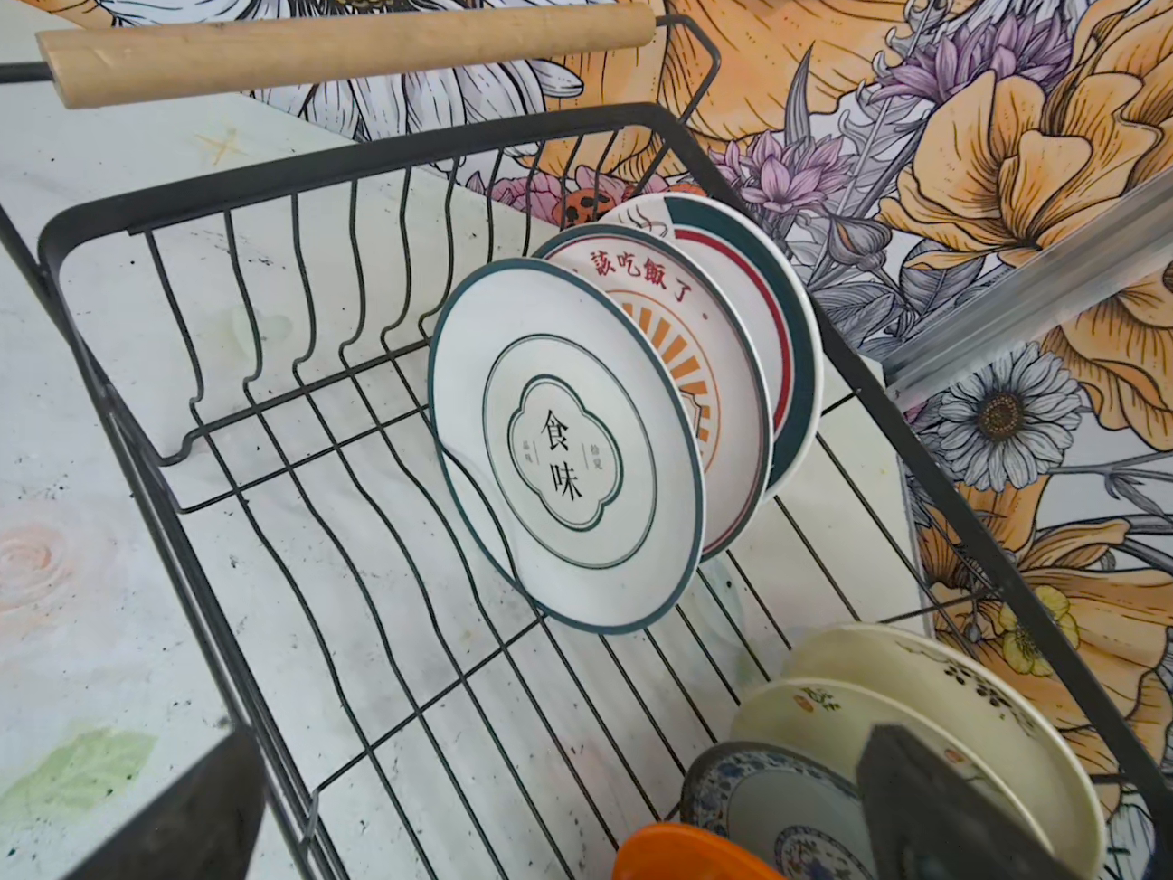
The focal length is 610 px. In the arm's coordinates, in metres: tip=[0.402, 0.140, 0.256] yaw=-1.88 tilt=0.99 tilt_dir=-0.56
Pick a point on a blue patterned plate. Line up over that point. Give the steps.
Blue patterned plate: at (760, 795)
Where the gripper would land: (379, 759)
Offset right in the picture ≈ 0.175 m
Offset up in the picture ≈ -0.016 m
Picture right, in the arm's axes = (cos(yaw), sin(yaw)) = (cos(-1.88), sin(-1.88)) = (-0.304, -0.953)
Picture up, in the arm's axes = (-sin(yaw), cos(yaw)) = (0.953, -0.304)
Move = offset right × picture right + offset up × picture up = 0.175 × (-0.304, -0.953) + (-0.016) × (0.953, -0.304) = (-0.068, -0.162) m
Goal = tip + move = (0.402, 0.140) + (-0.068, -0.162) = (0.334, -0.022) m
Distance to move = √((-0.068)² + (-0.162)²) = 0.176 m
Lined up to begin with (within 0.02 m)? 0.176 ≥ 0.02, so no
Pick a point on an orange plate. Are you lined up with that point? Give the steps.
Orange plate: at (687, 877)
Where the gripper would land: (379, 759)
Offset right in the picture ≈ 0.122 m
Offset up in the picture ≈ -0.043 m
Picture right, in the arm's axes = (cos(yaw), sin(yaw)) = (cos(-1.88), sin(-1.88)) = (-0.304, -0.953)
Picture up, in the arm's axes = (-sin(yaw), cos(yaw)) = (0.953, -0.304)
Move = offset right × picture right + offset up × picture up = 0.122 × (-0.304, -0.953) + (-0.043) × (0.953, -0.304) = (-0.078, -0.103) m
Goal = tip + move = (0.402, 0.140) + (-0.078, -0.103) = (0.324, 0.037) m
Distance to move = √((-0.078)² + (-0.103)²) = 0.129 m
Lined up (within 0.02 m)? 0.129 ≥ 0.02, so no
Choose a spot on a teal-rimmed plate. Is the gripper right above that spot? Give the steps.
Teal-rimmed plate: at (567, 448)
Where the gripper would land: (379, 759)
Offset right in the picture ≈ 0.065 m
Offset up in the picture ≈ 0.128 m
Picture right, in the arm's axes = (cos(yaw), sin(yaw)) = (cos(-1.88), sin(-1.88)) = (-0.304, -0.953)
Picture up, in the arm's axes = (-sin(yaw), cos(yaw)) = (0.953, -0.304)
Move = offset right × picture right + offset up × picture up = 0.065 × (-0.304, -0.953) + 0.128 × (0.953, -0.304) = (0.102, -0.101) m
Goal = tip + move = (0.402, 0.140) + (0.102, -0.101) = (0.504, 0.039) m
Distance to move = √(0.102² + (-0.101)²) = 0.144 m
Lined up (within 0.02 m)? 0.144 ≥ 0.02, so no
